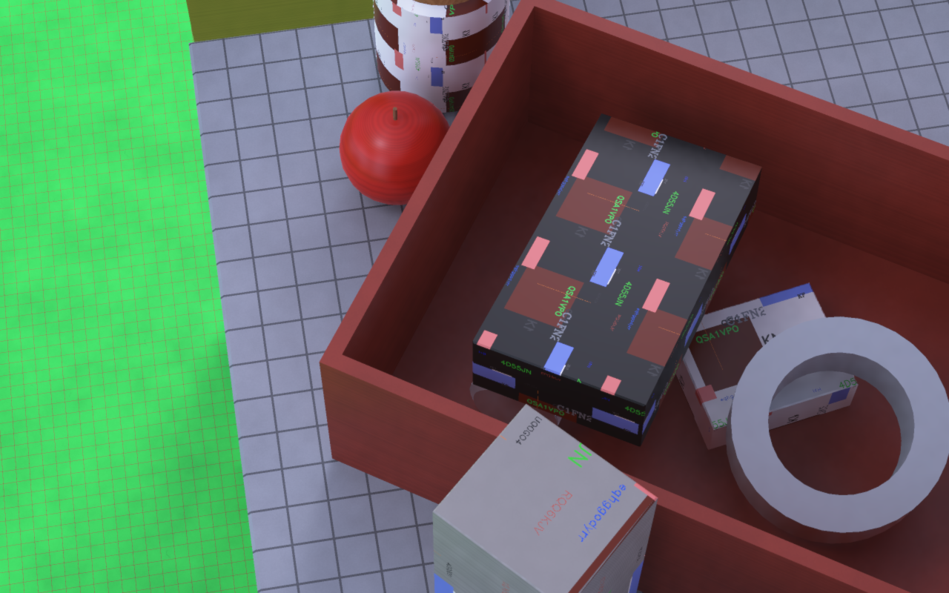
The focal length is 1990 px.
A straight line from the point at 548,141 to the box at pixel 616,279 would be 7.4in long.
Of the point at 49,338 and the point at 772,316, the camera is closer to the point at 772,316.
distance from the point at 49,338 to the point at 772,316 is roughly 44.7in
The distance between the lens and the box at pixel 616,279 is 41.3in.
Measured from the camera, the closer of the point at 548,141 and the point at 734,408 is the point at 734,408.
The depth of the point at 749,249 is 46.4in.
